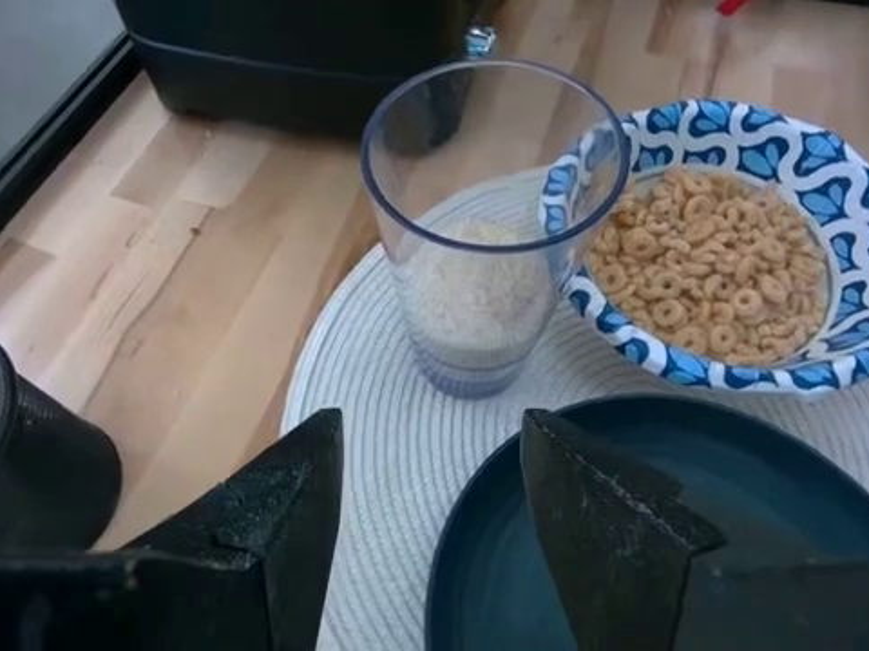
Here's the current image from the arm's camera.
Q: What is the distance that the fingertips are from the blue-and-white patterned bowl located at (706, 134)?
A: 31.8 cm
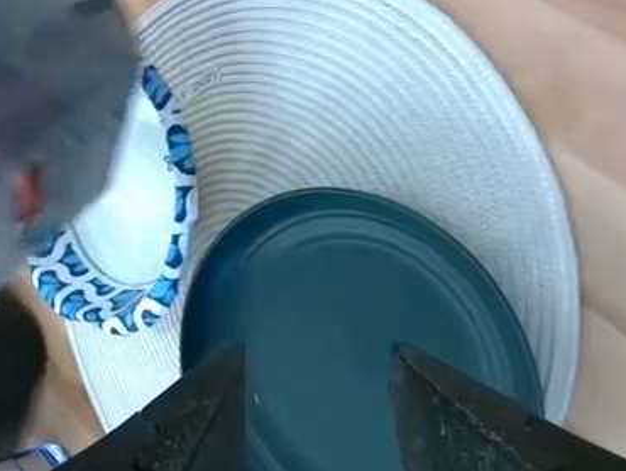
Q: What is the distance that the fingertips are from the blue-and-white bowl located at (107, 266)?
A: 31.2 cm
